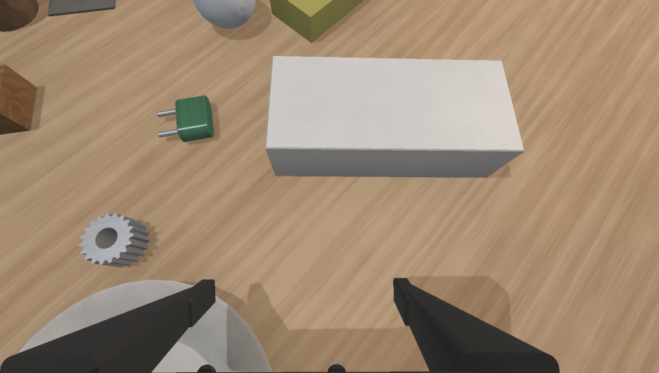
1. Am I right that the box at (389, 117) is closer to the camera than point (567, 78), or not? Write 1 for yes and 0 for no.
1
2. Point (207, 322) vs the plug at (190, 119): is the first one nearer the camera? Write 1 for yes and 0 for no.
1
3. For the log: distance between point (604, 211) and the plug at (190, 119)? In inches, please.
roughly 13.0 inches
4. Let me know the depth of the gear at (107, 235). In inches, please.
roughly 7.9 inches
